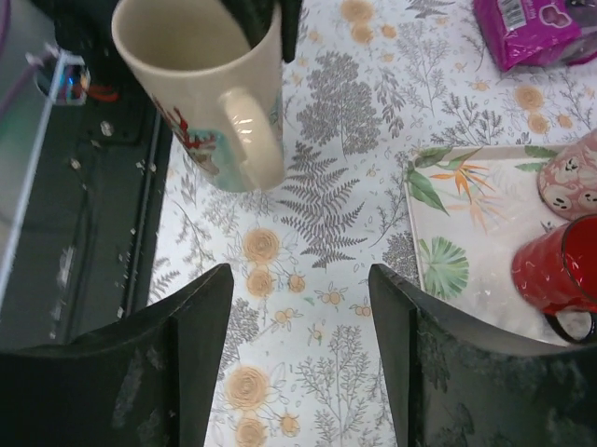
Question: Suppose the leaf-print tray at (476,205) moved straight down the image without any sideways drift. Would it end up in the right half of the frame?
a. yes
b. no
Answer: a

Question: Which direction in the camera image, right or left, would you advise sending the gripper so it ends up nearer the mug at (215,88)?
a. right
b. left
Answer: b

